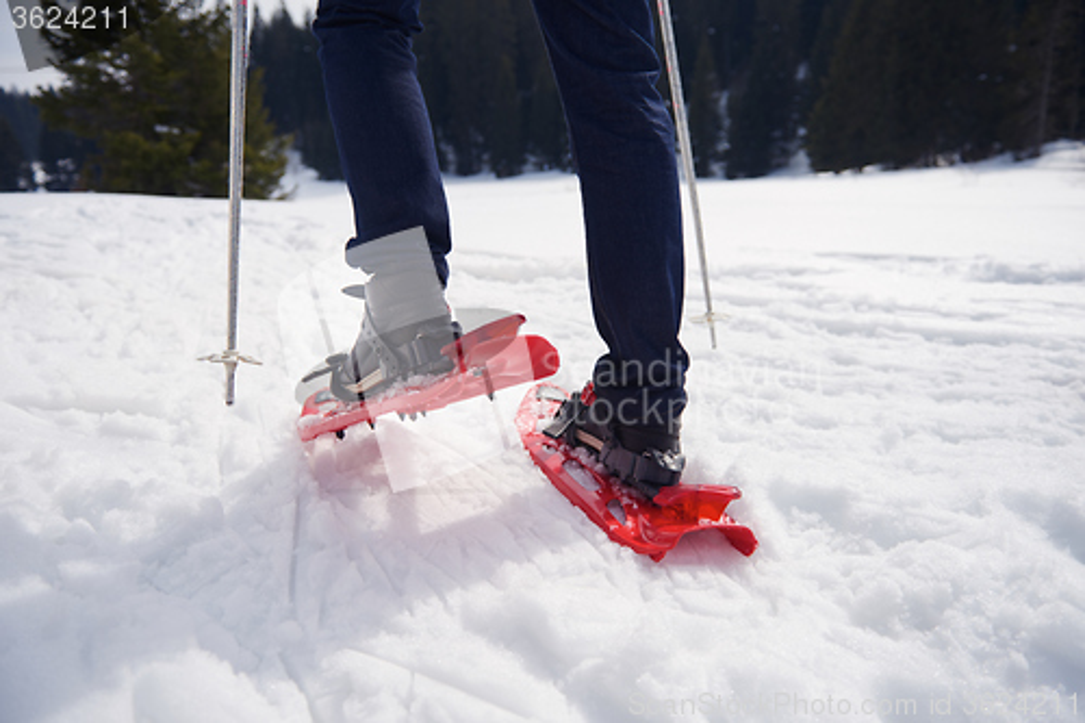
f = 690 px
Q1. What distance is the black hiking boot at (621, 444) from the camera at?
A1. 32.8 inches.

Q2. What's the distance between the spot at pixel (519, 361) and the black hiking boot at (621, 444)?
A2. 6.6 inches.

Q3. Which is closest to the camera between the spot at pixel (519, 361) and the spot at pixel (467, 576)?
A3. The spot at pixel (467, 576).

Q4. please estimate depth for the hiking boot at (396, 318)
A4. 34.6 inches.

